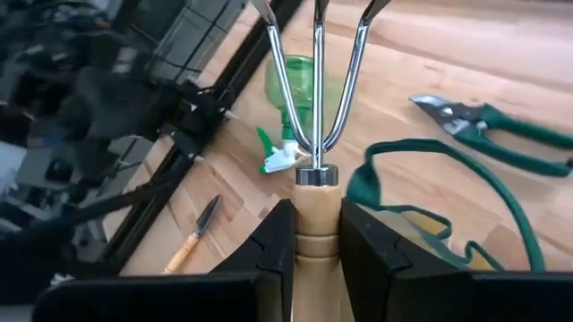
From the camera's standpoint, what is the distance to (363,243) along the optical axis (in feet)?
0.238

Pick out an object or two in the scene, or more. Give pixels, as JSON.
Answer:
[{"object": "small hand rake", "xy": [315, 134]}]

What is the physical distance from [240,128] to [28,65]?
1.024ft

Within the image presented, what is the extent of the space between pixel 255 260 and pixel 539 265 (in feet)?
0.963

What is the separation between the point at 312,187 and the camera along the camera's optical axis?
0.096 m

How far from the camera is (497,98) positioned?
309 millimetres

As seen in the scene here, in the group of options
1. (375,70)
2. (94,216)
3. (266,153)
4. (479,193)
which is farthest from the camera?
(94,216)

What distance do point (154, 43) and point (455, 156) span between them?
3697mm

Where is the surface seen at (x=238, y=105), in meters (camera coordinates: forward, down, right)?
(0.572, -0.110, -0.105)

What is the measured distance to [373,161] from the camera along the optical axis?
366 mm

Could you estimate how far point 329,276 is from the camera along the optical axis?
3.73 inches

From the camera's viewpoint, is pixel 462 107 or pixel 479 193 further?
pixel 462 107

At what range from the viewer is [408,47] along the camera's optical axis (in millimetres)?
394

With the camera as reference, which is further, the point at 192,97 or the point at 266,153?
the point at 192,97

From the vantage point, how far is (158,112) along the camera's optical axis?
49.6 cm

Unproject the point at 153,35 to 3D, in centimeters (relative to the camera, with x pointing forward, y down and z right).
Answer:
(323.9, -142.4, -155.9)

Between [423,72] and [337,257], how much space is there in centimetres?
34.6

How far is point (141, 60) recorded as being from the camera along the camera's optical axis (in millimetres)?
308
